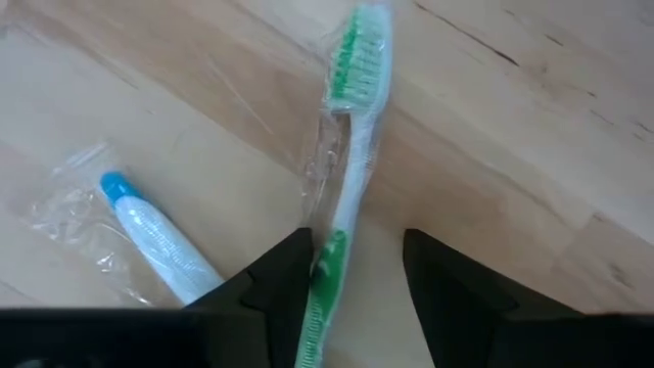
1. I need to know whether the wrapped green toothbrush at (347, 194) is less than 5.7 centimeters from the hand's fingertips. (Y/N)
Y
